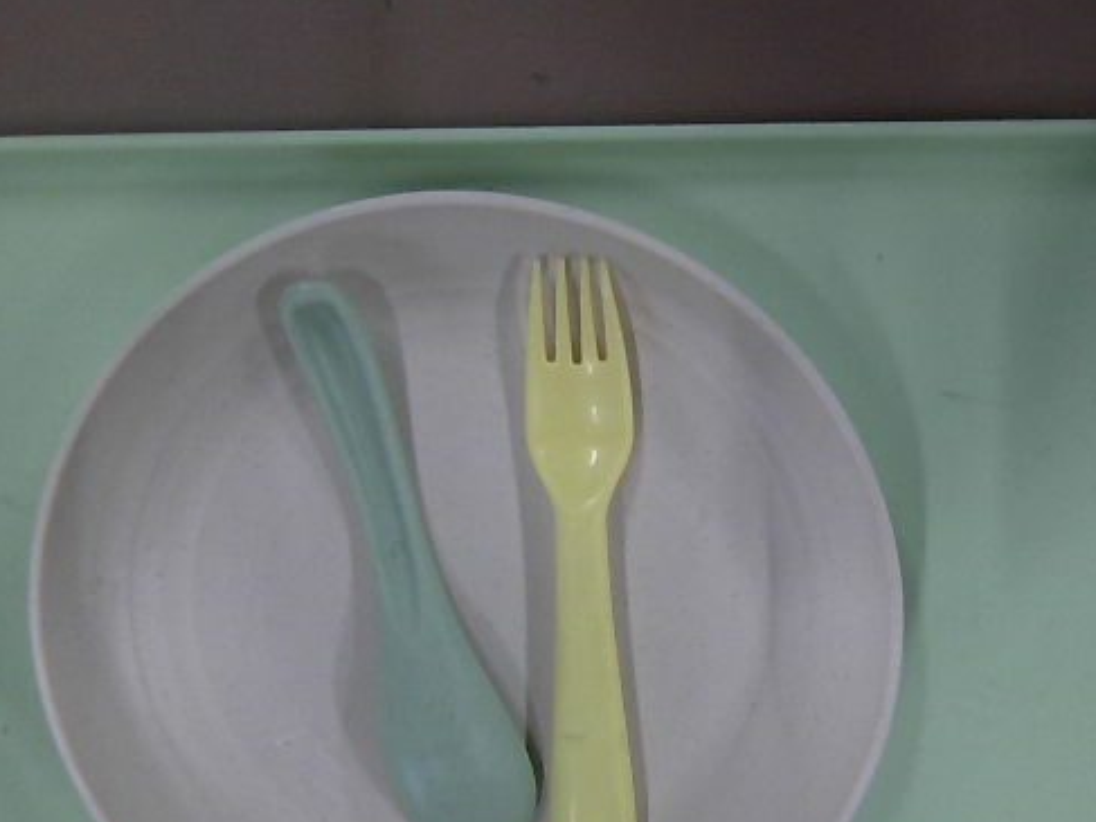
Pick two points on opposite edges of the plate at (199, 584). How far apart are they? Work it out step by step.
True size ≈ 19.3 cm
Opposite edges: (35, 564), (898, 637)
Size in pixels = sqrt((898 - 35)^2 + (637 - 564)^2) = 866 px
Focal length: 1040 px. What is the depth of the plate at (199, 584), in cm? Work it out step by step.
Depth = focal length * true size / size in pixels = 1040 * 19.3 / 866 = 23.2 cm
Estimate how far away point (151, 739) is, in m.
0.247
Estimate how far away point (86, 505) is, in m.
0.231
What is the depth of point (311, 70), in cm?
23.5
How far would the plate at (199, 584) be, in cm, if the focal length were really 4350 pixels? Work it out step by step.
Depth = focal length * true size / size in pixels = 4350 * 19.3 / 866 = 96.9 cm
